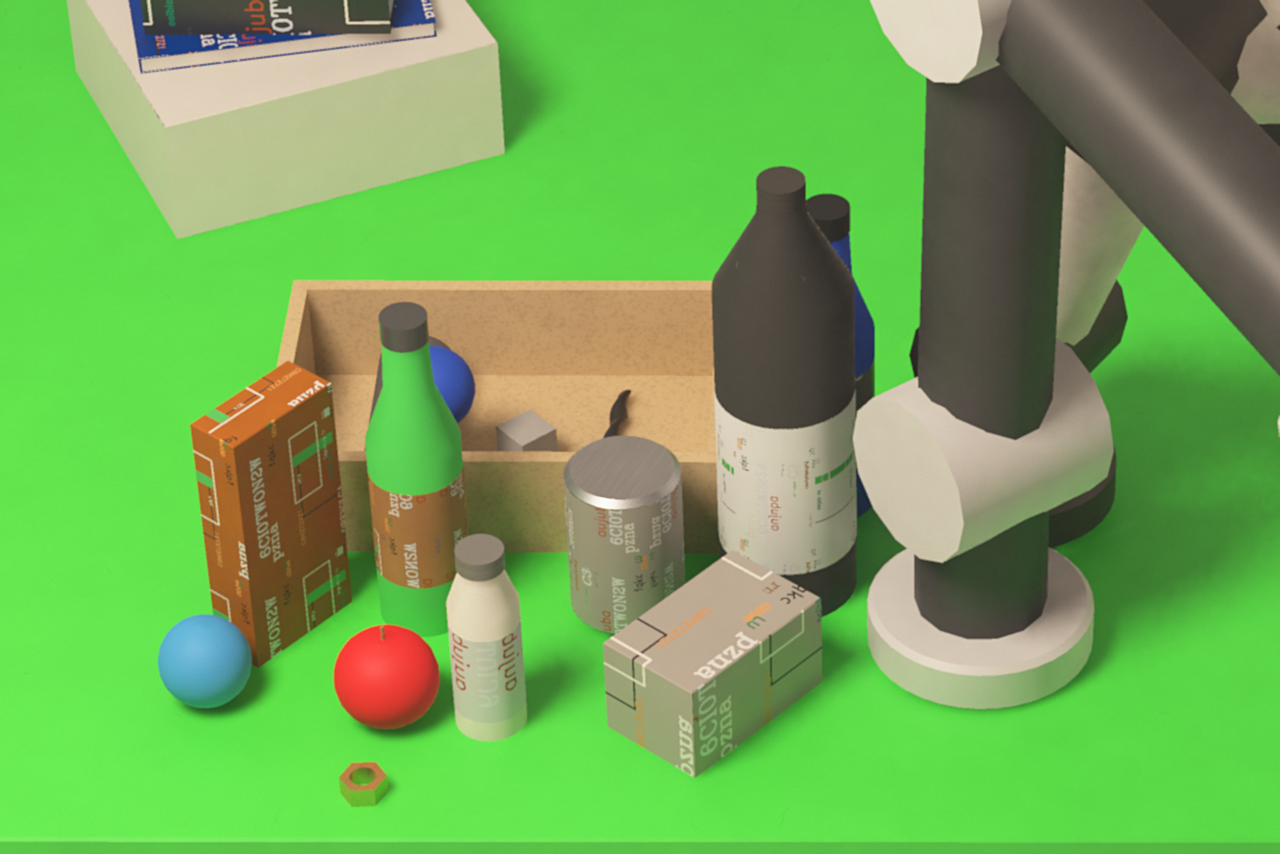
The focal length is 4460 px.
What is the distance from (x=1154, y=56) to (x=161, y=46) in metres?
1.018

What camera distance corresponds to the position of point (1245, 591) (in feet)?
9.361

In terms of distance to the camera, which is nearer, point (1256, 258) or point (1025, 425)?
point (1256, 258)

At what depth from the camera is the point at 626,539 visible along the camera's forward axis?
2787mm

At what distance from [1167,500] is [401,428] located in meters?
0.526

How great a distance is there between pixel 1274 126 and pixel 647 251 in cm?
60.1

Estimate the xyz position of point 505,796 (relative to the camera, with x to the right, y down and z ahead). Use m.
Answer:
(-0.082, 0.225, 2.722)

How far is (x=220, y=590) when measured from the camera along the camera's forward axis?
9.224ft

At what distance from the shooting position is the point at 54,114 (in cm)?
334.8

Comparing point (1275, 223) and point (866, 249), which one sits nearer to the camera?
point (1275, 223)

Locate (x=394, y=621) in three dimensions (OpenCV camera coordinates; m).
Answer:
(-0.157, 0.124, 2.847)

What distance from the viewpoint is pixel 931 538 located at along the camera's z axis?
8.878 ft

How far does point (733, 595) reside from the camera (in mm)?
2759

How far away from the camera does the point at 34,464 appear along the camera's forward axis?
3.005 meters

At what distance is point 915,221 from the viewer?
3196 mm

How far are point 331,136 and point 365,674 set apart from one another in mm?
599
